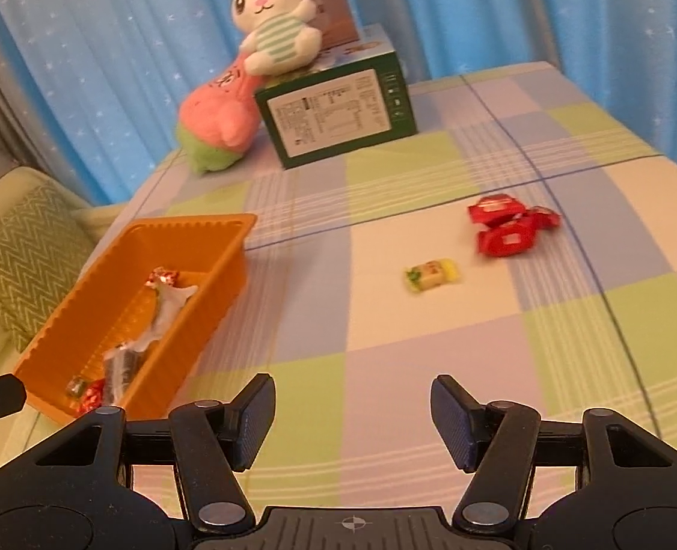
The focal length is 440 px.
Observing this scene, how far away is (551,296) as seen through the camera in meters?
0.342

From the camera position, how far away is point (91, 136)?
1270 millimetres

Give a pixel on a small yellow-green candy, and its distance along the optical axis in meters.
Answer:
(431, 275), 0.390 meters

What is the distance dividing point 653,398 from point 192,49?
3.517 feet

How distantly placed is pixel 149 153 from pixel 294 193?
929 millimetres

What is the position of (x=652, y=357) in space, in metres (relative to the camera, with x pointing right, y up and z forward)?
(0.229, -0.061, 0.266)

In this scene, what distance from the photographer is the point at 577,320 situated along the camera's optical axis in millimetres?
317

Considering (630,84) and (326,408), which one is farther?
(630,84)

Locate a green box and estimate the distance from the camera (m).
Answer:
[336,112], 0.593 m

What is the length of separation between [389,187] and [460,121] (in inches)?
7.07

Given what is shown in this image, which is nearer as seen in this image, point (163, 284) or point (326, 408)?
point (326, 408)

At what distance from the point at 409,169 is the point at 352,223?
0.113m

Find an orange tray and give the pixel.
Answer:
[228,244]

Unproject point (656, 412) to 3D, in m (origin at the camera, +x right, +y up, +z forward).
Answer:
(0.214, -0.093, 0.237)

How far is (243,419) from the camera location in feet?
0.331

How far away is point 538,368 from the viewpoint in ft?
0.983

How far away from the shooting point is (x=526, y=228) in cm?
36.9

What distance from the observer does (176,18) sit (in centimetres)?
86.5

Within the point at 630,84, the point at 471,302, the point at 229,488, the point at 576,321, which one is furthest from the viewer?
the point at 630,84

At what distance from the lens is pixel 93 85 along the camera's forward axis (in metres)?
1.128
